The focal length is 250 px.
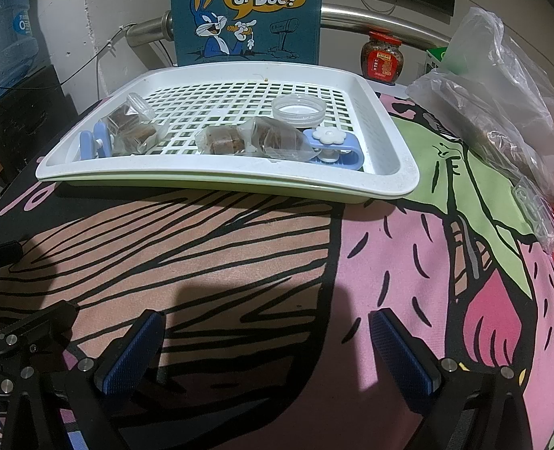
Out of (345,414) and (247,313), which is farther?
(247,313)

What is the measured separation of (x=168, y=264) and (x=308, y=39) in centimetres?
39.9

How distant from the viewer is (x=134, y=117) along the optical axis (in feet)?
0.571

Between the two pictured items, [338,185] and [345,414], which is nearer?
[345,414]

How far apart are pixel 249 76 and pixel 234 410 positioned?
351mm

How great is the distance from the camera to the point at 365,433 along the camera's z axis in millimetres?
73

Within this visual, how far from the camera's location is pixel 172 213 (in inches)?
5.99

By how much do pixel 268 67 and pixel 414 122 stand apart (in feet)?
0.665

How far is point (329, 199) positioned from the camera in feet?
0.505

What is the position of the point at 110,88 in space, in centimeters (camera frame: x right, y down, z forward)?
(-35.3, -30.5, 38.1)

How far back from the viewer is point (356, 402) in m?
0.083

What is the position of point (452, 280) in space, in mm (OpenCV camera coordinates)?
(110, 32, 122)

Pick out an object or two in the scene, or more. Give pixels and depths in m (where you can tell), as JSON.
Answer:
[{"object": "blue flower clip", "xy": [330, 142], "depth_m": 0.147}, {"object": "red-lidded jar", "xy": [381, 56], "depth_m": 0.343}, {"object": "clear plastic bag", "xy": [505, 92]}, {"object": "clear round lid", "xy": [298, 110]}, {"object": "white slotted tray", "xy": [396, 169], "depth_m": 0.139}]

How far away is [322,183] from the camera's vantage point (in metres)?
0.121

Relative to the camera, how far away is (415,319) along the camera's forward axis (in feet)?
0.355

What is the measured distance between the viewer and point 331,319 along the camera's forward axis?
110 millimetres

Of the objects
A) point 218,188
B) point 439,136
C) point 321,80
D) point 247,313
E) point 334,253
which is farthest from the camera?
point 321,80

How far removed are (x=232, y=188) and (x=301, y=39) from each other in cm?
33.8
